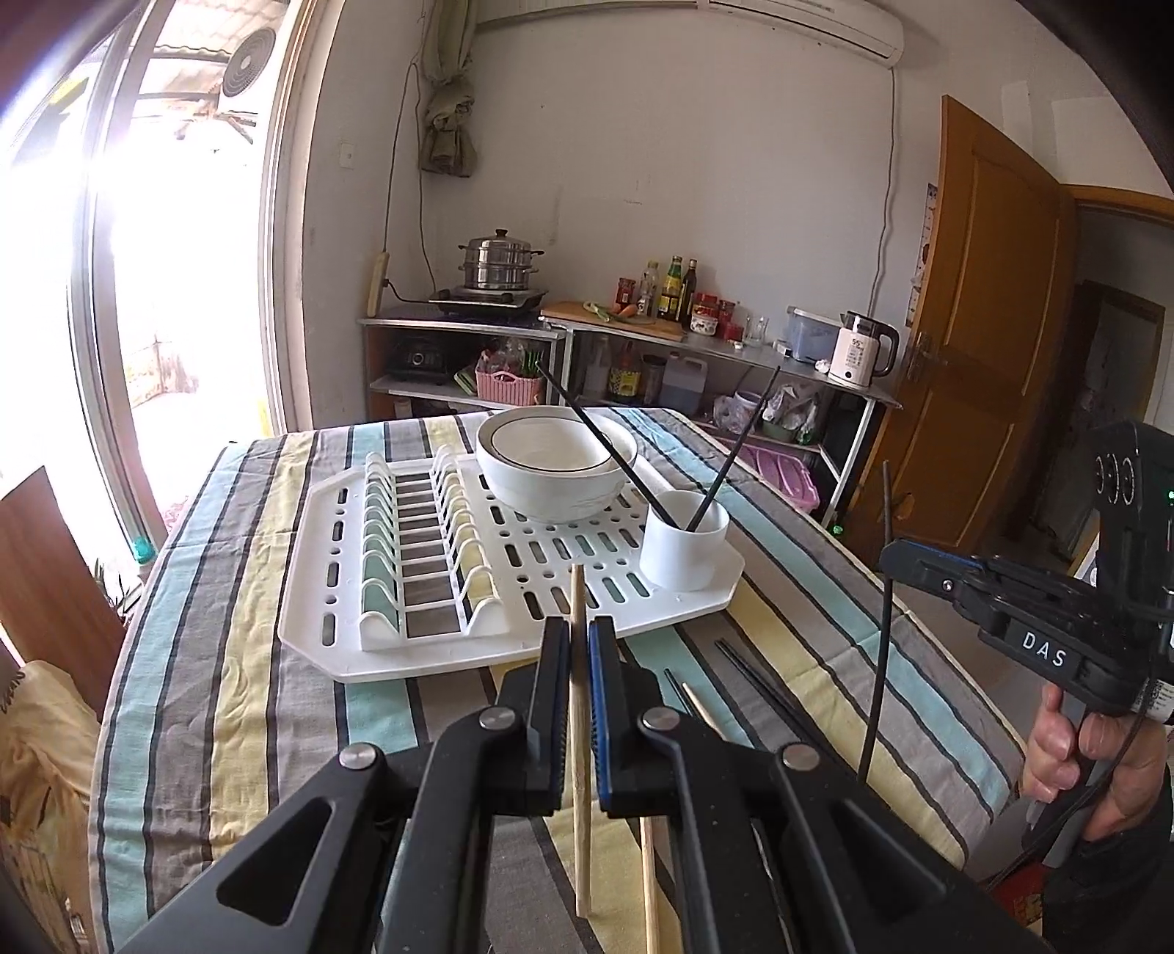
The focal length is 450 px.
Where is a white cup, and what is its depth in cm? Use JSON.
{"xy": [684, 541], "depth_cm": 34.6}
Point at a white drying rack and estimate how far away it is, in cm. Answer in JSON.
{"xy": [353, 646], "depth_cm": 27.8}
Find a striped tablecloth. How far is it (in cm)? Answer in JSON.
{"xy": [221, 698], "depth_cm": 22.2}
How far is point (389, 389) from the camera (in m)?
1.505
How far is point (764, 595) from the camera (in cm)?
39.9
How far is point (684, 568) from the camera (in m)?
0.360
